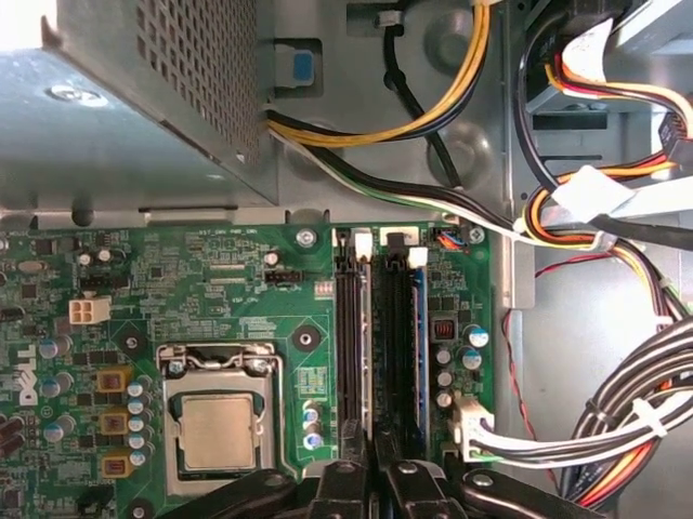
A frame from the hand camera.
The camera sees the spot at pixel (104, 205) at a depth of 178 millimetres.
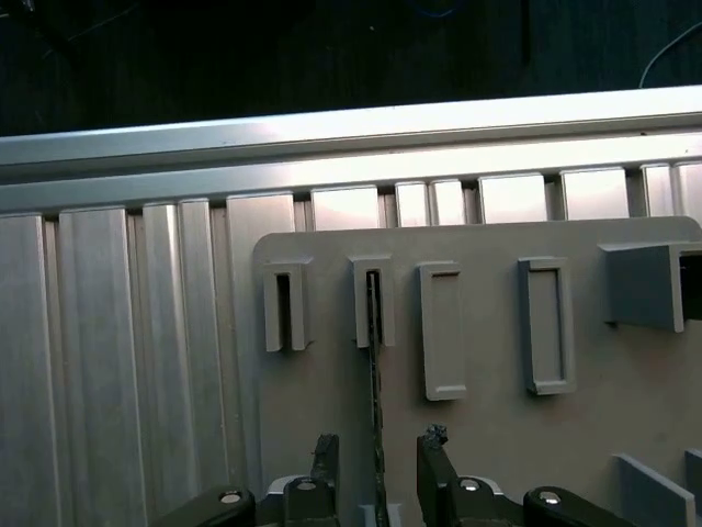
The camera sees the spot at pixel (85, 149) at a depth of 201 millimetres.
